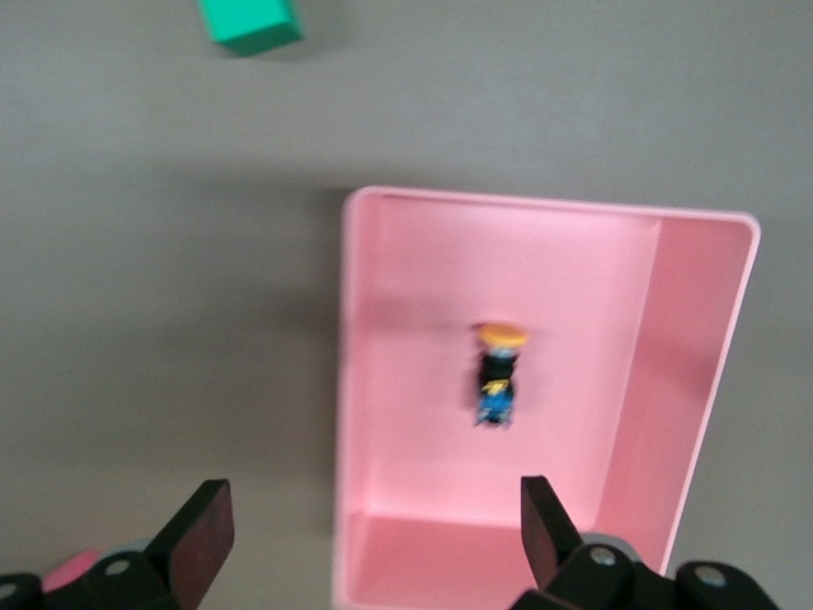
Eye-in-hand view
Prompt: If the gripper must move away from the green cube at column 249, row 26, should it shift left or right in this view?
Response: right

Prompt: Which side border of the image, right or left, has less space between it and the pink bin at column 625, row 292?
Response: right

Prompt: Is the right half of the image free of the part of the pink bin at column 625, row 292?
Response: no

